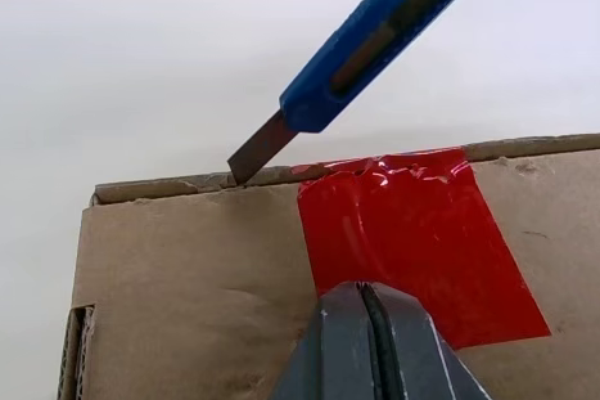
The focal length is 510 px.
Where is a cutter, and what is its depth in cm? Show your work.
Location: (361, 36)
Opposite edges: (333, 32), (376, 77)
Size in pixels = √((376 − 333)² + (77 − 32)²) = 62 px
Actual size ≈ 1.2 cm
Depth = focal length × actual size ÷ size in pixels = 510 × 1.2 ÷ 62 = 9.9 cm
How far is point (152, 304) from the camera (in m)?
0.10
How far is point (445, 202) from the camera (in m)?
0.12
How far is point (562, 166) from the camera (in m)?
0.13
